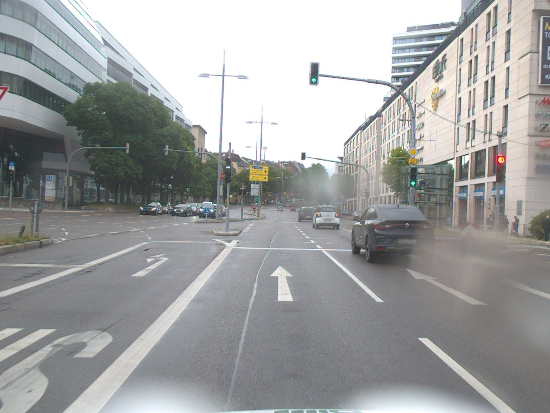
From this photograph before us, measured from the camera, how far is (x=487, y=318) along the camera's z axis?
779 centimetres

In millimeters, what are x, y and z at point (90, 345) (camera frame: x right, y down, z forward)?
(-2030, 1451, 6177)

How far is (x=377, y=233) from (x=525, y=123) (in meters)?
36.4

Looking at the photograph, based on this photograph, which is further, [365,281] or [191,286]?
[365,281]

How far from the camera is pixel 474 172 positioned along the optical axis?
2249 inches

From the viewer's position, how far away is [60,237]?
23.5m

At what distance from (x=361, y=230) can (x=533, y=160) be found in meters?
33.0

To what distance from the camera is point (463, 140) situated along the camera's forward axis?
200ft

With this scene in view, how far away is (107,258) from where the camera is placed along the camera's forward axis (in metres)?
15.0

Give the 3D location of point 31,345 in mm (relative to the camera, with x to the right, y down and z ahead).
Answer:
(-2632, 1435, 6087)

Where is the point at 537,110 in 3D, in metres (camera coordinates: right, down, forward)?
(21.34, -7.42, 44.53)

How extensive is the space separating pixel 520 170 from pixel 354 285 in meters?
39.9

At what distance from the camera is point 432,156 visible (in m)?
73.4

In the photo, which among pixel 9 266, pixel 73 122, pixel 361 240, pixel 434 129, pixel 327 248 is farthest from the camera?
pixel 434 129

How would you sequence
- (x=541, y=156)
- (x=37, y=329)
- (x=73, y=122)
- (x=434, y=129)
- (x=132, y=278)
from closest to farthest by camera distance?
(x=37, y=329) → (x=132, y=278) → (x=541, y=156) → (x=73, y=122) → (x=434, y=129)

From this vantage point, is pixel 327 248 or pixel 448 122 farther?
pixel 448 122

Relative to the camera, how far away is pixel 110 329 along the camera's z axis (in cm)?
700

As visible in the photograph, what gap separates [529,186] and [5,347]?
4522 cm

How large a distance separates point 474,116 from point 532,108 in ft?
43.3

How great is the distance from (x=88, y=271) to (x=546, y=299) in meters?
9.26

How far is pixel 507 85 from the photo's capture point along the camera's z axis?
163ft

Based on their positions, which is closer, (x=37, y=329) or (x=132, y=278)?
(x=37, y=329)

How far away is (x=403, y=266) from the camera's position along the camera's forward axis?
14.4 metres
